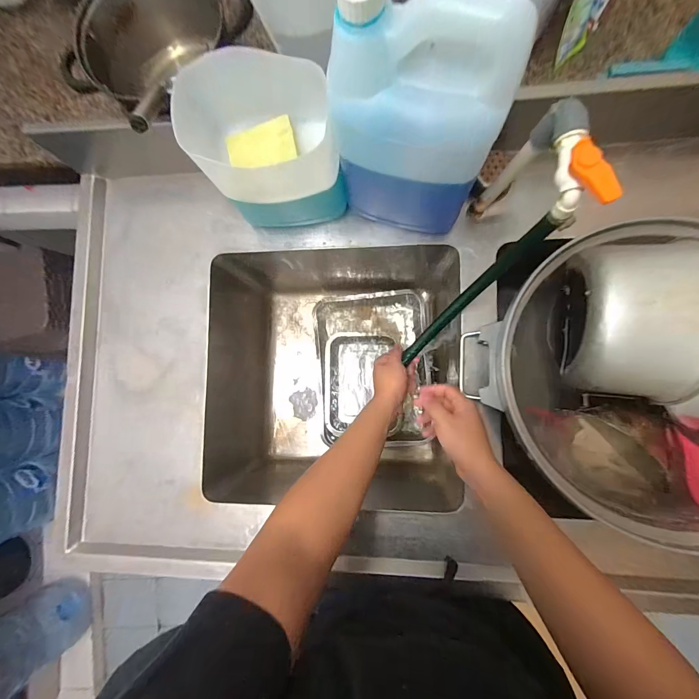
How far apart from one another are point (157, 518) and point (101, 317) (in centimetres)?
39.5

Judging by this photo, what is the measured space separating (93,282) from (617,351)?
2.850 ft

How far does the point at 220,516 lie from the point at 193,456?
0.389 ft

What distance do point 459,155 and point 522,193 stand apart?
9.13 inches

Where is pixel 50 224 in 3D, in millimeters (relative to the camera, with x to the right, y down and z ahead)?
(-873, -365, 939)

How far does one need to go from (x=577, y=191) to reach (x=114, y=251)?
0.749m

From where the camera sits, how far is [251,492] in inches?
28.66

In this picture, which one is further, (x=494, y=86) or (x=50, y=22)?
(x=50, y=22)

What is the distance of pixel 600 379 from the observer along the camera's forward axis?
0.442 m

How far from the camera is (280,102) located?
17.58 inches

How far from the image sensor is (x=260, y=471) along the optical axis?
776 mm

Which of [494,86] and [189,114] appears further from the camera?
[189,114]

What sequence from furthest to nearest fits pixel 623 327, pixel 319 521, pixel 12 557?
1. pixel 12 557
2. pixel 623 327
3. pixel 319 521

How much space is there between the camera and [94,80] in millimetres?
483

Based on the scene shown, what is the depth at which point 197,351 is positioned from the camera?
59.4 centimetres

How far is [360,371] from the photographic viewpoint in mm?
828

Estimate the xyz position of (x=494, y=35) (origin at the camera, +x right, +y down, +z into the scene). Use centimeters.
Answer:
(12.0, -26.0, 26.6)

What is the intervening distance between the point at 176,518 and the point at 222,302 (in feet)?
1.339

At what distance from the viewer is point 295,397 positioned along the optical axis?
34.36 inches

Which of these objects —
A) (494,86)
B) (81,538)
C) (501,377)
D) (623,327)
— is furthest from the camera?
(81,538)

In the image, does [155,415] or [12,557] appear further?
[12,557]

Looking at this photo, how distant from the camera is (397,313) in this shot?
0.827m

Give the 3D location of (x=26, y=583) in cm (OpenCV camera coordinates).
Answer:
(-139.7, 101.1, 139.0)
